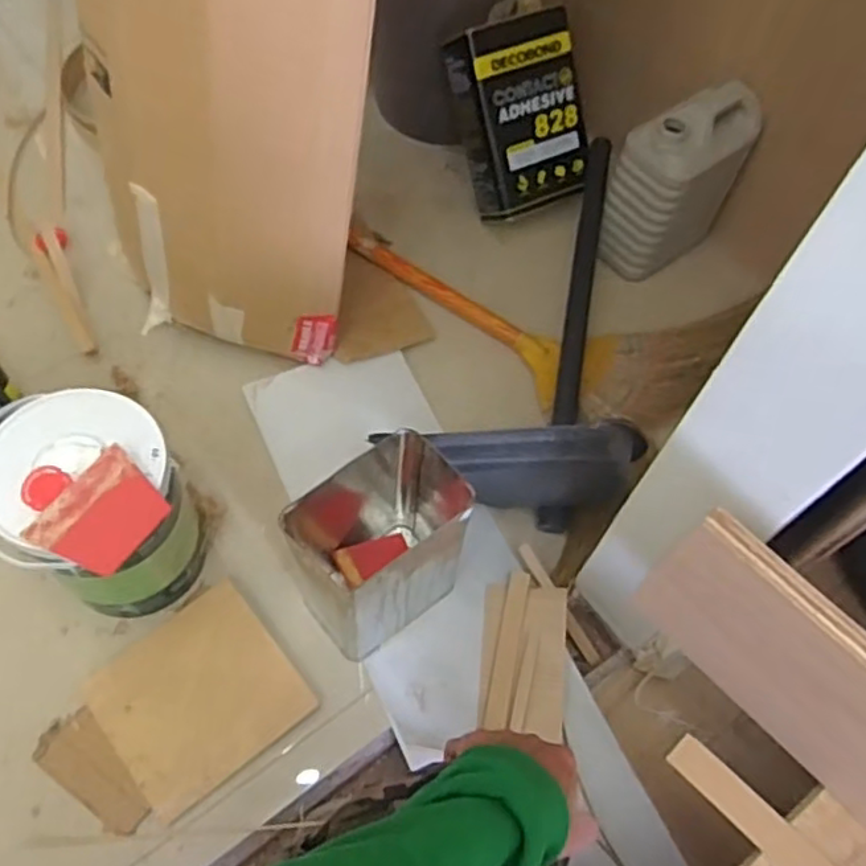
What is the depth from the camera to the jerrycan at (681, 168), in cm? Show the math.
Edges: (733, 81), (624, 280)
Physical span across the line of sight ≈ 31.2 cm
Span in pixels = √((733 − 624)² + (280 − 81)²) = 227 px
Focal length ≈ 770 px
Distance = focal length × physical span ÷ span in pixels = 770 × 31.2 ÷ 227 = 105.8 cm
